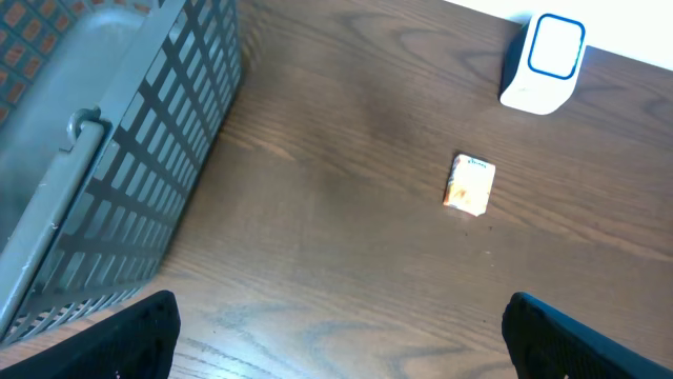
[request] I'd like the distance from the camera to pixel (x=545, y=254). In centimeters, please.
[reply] around 48.2 cm
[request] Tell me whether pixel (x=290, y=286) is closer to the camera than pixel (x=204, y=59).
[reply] no
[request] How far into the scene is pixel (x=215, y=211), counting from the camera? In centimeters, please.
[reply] around 45.0 cm
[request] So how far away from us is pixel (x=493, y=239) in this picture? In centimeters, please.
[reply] around 48.0 cm
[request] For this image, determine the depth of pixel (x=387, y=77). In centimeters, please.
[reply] around 52.9 cm
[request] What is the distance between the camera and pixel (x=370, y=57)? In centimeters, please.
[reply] around 53.5 cm
